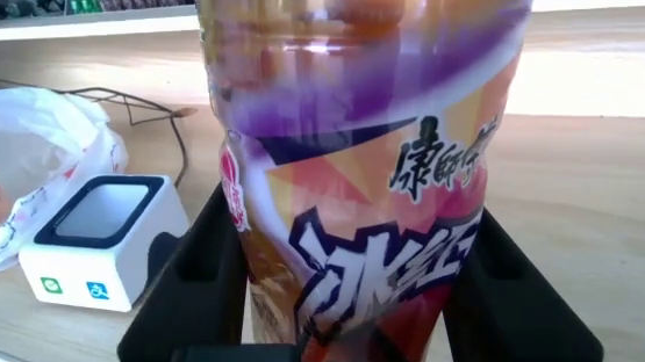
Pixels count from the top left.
Operator: For the point at (550, 109) and the point at (335, 327), whose distance to the camera is larger? Answer in a sentence.
Robot: The point at (550, 109) is farther.
Operator: Tell me the distance from the viewpoint to the point at (550, 118). [metres] A rough figure will do. Tell me briefly.
Robot: Estimated at 0.51 metres.
Operator: What depth would a depth sensor at the camera report for the point at (382, 239)? [metres] A rough figure will do. Answer in a sentence.
Robot: That's 0.07 metres.
Operator: Give me the range from the camera to the point at (130, 168). [metres] A rough figure will do. Tell me briefly.
Robot: 0.54 metres.
Operator: Estimate depth: the point at (338, 216). [metres] A rough figure will do. Tell me briefly.
Robot: Roughly 0.07 metres from the viewpoint.
Operator: What's the distance from my viewpoint to the point at (535, 335)? [metres] A rough figure will do. Tell me briefly.
Robot: About 0.07 metres from the camera.
